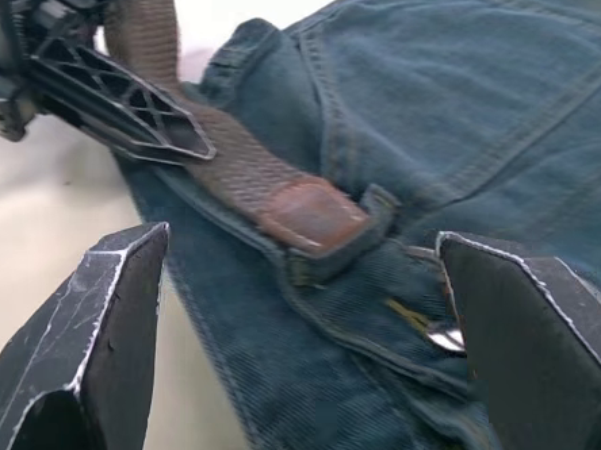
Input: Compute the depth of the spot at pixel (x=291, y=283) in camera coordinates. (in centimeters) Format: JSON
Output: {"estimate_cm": 17.4}
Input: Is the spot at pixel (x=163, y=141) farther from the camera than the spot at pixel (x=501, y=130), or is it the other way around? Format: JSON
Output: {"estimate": "spot at pixel (x=501, y=130)"}
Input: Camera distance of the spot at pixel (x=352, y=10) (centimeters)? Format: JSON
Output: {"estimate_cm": 31.1}
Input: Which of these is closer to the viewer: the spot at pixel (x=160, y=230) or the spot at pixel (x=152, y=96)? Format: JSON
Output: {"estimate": "spot at pixel (x=160, y=230)"}
